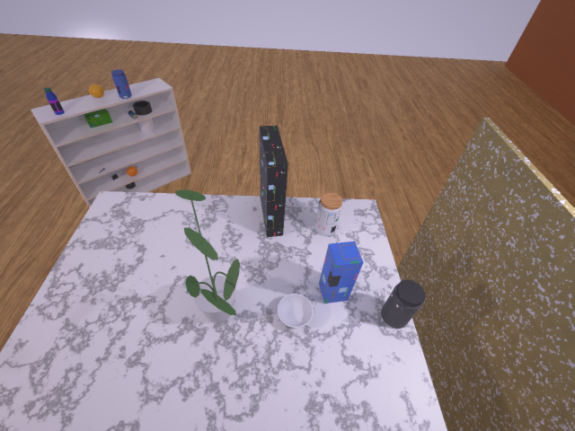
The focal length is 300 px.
The depth of the bowl seen at (295,310) is 82.7 centimeters.
The depth of the box seen at (273,180) is 82.7 centimeters.
The depth of the jar seen at (328,214) is 94.1 centimeters.
The depth of the surface at (362,230) is 105.0 centimeters.
